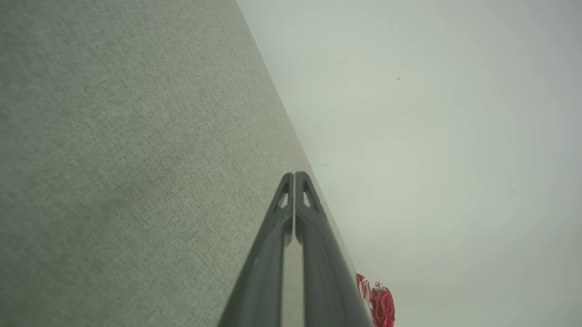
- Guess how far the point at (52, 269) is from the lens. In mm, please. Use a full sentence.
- The z-distance from the camera to the point at (52, 269) is 98 mm.
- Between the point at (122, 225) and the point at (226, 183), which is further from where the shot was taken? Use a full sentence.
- Of the point at (226, 183) and the point at (122, 225), the one farther from the camera is the point at (226, 183).
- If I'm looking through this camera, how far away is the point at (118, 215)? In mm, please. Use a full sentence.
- The point at (118, 215) has a depth from the camera of 131 mm.
